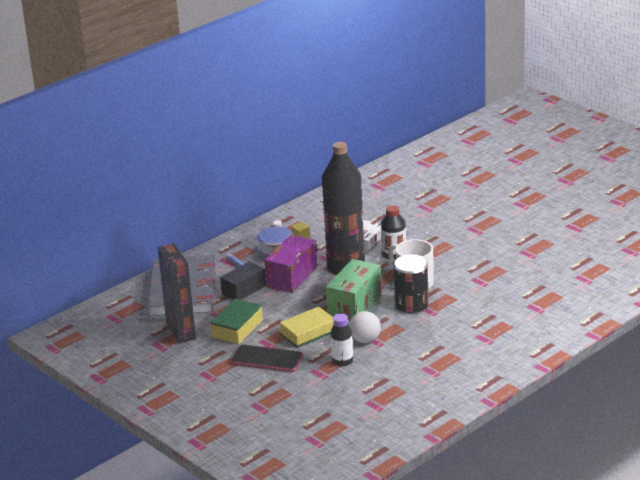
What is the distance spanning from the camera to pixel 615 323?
3567 mm

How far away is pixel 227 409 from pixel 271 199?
1.053m

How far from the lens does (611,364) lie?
14.720ft

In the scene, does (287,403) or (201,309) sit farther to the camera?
(201,309)

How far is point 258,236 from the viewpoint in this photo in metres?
3.900

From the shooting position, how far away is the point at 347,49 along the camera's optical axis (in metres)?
4.325

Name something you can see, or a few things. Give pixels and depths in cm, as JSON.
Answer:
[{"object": "bottle", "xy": [342, 210], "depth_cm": 370.7}, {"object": "box", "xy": [176, 293], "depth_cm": 352.5}]

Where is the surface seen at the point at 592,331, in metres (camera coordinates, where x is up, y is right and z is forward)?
(-0.194, 0.577, 3.545)

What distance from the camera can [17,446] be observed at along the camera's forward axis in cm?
400.7

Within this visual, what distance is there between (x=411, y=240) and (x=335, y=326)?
38.8cm

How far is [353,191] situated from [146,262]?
2.163 feet

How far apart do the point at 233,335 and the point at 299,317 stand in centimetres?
14.7

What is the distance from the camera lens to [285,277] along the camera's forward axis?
372.6 cm

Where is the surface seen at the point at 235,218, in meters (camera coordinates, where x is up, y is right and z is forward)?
(0.055, -0.215, 4.254)

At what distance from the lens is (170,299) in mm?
3562

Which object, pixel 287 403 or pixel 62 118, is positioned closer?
pixel 287 403

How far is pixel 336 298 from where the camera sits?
3616 millimetres

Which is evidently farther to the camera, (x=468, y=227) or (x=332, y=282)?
(x=468, y=227)
